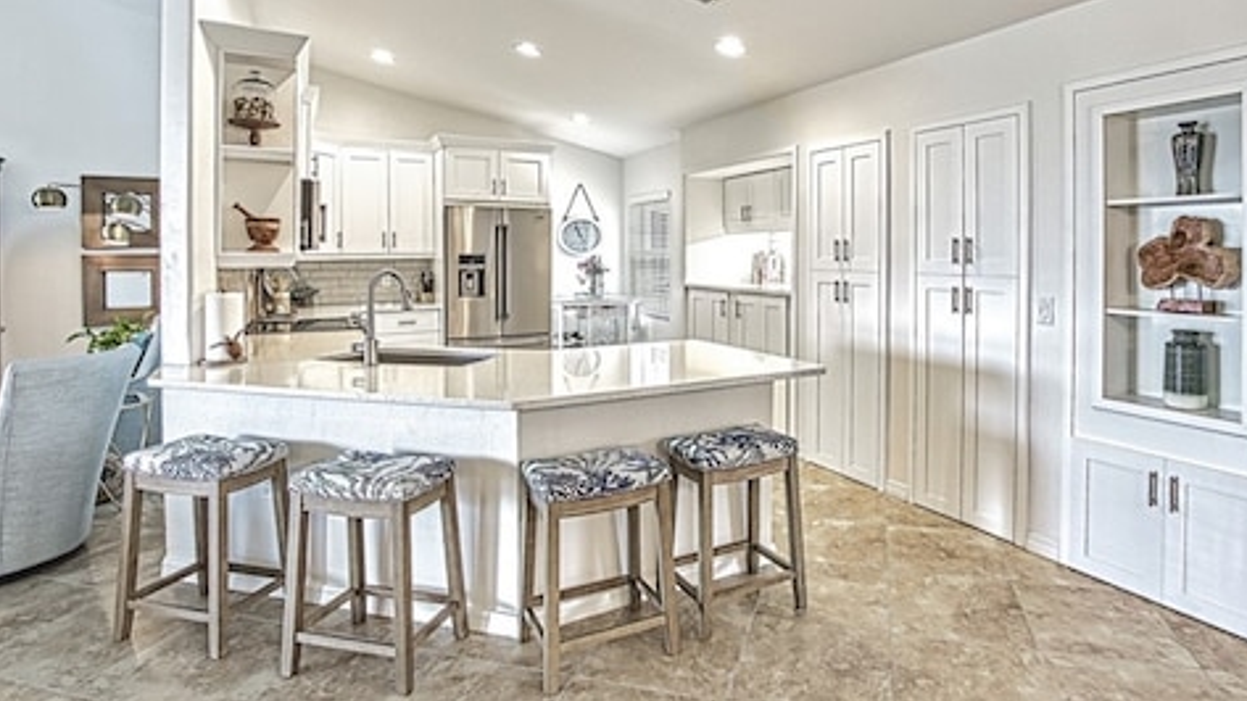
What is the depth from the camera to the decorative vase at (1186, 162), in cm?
289.6
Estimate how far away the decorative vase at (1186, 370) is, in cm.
289.1
